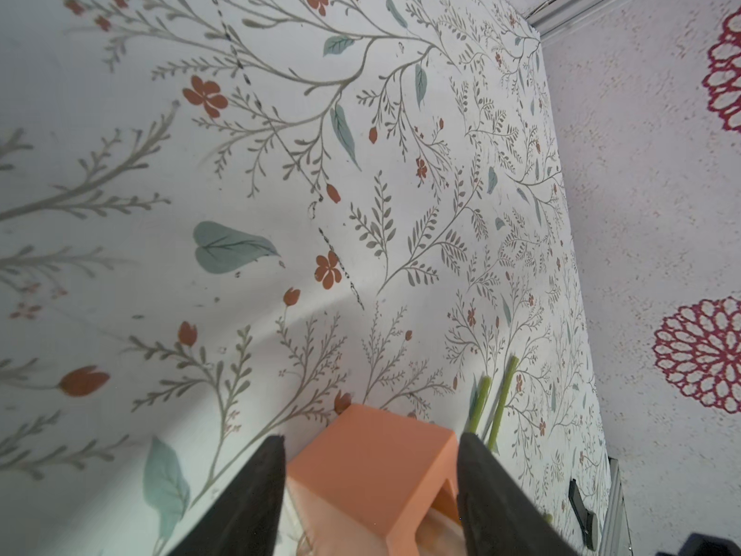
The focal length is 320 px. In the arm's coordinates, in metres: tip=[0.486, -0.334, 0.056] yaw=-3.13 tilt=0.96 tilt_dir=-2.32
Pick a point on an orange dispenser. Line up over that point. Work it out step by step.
Orange dispenser: pixel (377, 492)
Where the gripper would land: (297, 419)
Error right in the picture: about 0.001 m
Error up in the picture: about -0.012 m
Picture right, in the arm's axes = (cos(yaw), sin(yaw)) = (cos(-3.13), sin(-3.13)) = (-1.000, -0.012)
Picture up, in the arm's axes = (-sin(yaw), cos(yaw)) = (0.012, -1.000)
Move = error right * picture right + error up * picture up = 0.001 * (-1.000, -0.012) + (-0.012) * (0.012, -1.000) = (-0.001, 0.012) m
New position = tip + move = (0.486, -0.334) + (-0.001, 0.012) = (0.485, -0.322) m
Length of the move = sqrt((-0.001)^2 + 0.012^2) = 0.012 m
Lined up before moving (within 0.02 m)? 0.012 < 0.02, so yes
